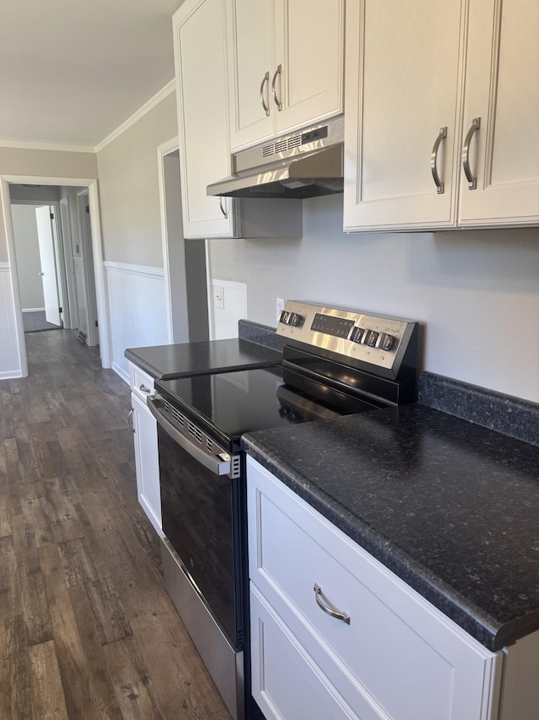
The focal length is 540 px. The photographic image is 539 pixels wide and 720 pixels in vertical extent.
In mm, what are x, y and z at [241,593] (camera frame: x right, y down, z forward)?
(-75, 624, 1443)

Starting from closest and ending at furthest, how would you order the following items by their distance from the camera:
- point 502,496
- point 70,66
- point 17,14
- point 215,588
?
point 502,496
point 215,588
point 17,14
point 70,66

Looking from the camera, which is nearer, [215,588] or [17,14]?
[215,588]

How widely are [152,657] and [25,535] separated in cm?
107

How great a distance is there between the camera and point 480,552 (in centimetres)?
82

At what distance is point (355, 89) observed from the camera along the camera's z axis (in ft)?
4.20

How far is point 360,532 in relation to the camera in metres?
0.90

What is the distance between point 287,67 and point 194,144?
0.74 meters

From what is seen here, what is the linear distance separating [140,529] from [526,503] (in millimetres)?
2039

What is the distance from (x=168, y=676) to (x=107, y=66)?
9.88 feet

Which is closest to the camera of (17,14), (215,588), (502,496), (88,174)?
(502,496)

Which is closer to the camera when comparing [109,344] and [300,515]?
[300,515]

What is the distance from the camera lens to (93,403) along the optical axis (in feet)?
15.3

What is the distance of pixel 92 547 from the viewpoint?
8.05 feet

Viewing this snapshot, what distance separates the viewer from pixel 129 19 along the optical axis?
238cm

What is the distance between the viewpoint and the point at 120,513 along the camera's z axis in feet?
9.02

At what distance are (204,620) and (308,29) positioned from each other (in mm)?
1752

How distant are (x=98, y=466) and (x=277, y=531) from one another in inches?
93.5

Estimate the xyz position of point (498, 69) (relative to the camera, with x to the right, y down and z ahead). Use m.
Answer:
(0.39, -0.50, 0.93)

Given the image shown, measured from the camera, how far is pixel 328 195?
6.33ft

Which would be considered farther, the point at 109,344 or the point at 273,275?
the point at 109,344

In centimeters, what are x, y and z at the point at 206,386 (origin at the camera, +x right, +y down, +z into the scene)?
(-21, 9, 181)

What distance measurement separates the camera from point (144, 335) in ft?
15.6
